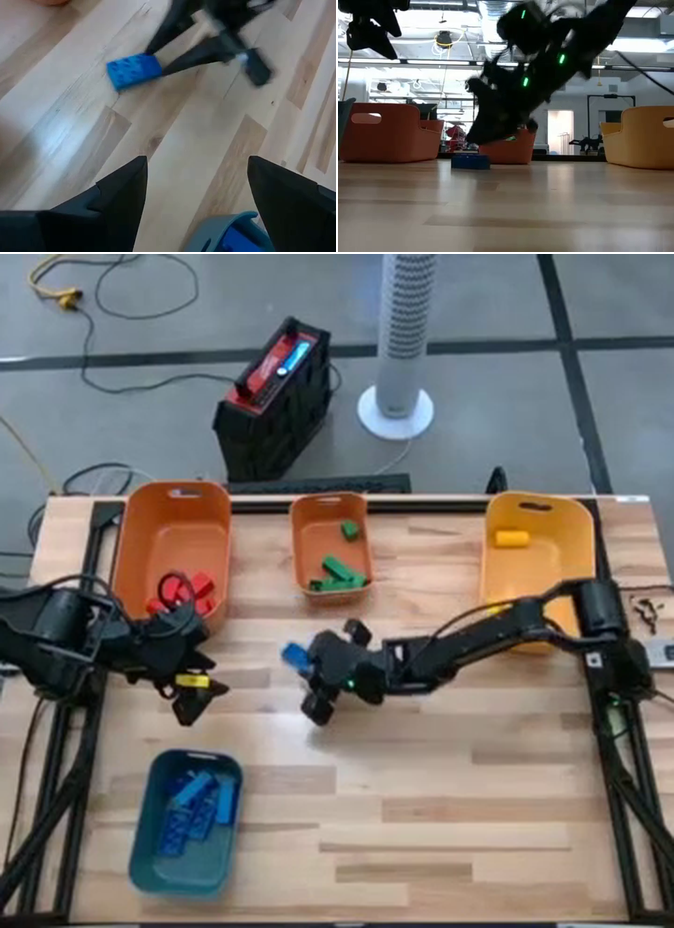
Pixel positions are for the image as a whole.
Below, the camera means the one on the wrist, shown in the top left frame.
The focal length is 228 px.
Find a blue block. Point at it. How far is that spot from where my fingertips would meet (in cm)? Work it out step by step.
Where the fingertips would meet: at (195, 168), depth: about 11.0 cm
Blue block: at (132, 71), depth: about 28.0 cm
Forward = object depth - fingertip depth = 28.0 - 11.0 = 17.0 cm
Right of the fingertips: about -6.2 cm
Down from the fingertips: about -8.9 cm
Distance = sqrt(forward^2 + right^2 + down^2) = sqrt(17.0^2 + (-6.2)^2 + (-8.9)^2) = 20.2 cm
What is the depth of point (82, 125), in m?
0.267
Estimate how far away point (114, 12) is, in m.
0.311
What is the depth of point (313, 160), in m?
0.375
